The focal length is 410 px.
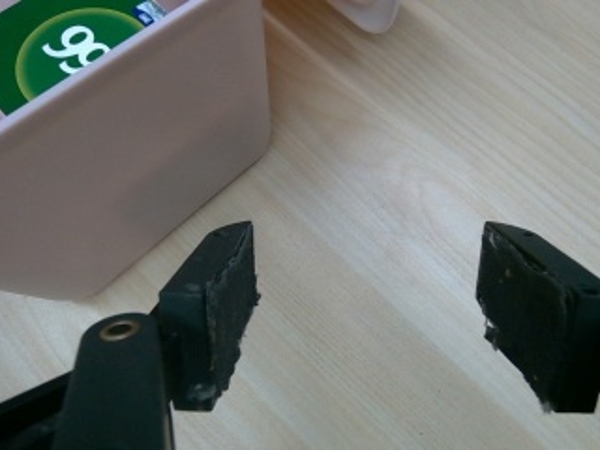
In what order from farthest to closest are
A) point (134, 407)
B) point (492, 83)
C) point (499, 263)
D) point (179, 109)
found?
1. point (492, 83)
2. point (179, 109)
3. point (499, 263)
4. point (134, 407)

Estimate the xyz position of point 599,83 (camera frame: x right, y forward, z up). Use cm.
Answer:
(20.4, 26.1, 9.7)

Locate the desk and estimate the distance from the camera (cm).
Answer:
(497, 113), 25.3 cm

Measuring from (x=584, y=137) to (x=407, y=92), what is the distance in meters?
0.118

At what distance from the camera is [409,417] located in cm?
20.0

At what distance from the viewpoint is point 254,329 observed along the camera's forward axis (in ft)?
0.702

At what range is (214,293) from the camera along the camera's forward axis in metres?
0.074

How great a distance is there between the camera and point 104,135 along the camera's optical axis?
5.27 inches

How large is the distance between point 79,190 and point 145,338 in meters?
0.099

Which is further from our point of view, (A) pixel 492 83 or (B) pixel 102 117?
(A) pixel 492 83

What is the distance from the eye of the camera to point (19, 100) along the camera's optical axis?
166 mm

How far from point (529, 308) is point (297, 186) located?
0.569ft

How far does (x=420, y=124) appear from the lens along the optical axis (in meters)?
0.250

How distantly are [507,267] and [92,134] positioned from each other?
0.122 metres

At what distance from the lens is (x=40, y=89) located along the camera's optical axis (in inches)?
6.56

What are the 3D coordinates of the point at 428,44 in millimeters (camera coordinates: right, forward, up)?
(87, 269, 123)

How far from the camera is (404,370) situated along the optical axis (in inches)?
8.15

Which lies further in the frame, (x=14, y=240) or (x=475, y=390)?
(x=475, y=390)
